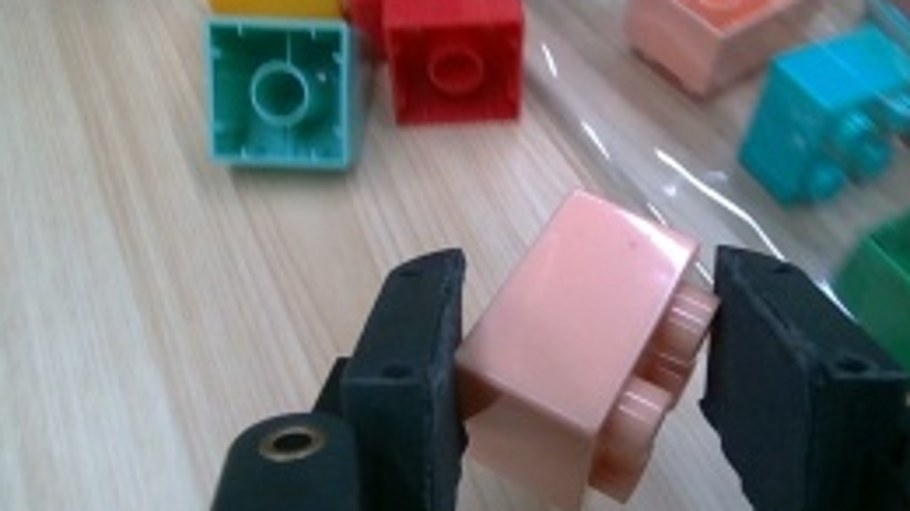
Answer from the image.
If this photo were cropped to just its left half, would most of the salmon brick at pixel (x=729, y=1) survive the crop?
no

If you cut out the blue brick at pixel (x=838, y=103) and the teal brick at pixel (x=281, y=92) and pasted them in a row keeping their left-to-right order, which would be leftmost, the blue brick at pixel (x=838, y=103) or the teal brick at pixel (x=281, y=92)?
the teal brick

Suppose a cable pulls the salmon brick at pixel (x=729, y=1) and the pale pink building brick at pixel (x=579, y=344) toward the lens at the same speed. Does the salmon brick at pixel (x=729, y=1) arrive first?
no

Working left-to-right across the frame, which of the teal brick at pixel (x=281, y=92) and the salmon brick at pixel (x=729, y=1) gets handled last, the salmon brick at pixel (x=729, y=1) or the teal brick at pixel (x=281, y=92)?
the salmon brick

A person stands opposite the camera, facing it. Is 'reach right from the pale pink building brick at pixel (x=579, y=344)' the right advice for getting the blue brick at pixel (x=838, y=103)?
no

To bring the camera into contact with one of the blue brick at pixel (x=838, y=103) or the pale pink building brick at pixel (x=579, y=344), which needs more travel?
the blue brick

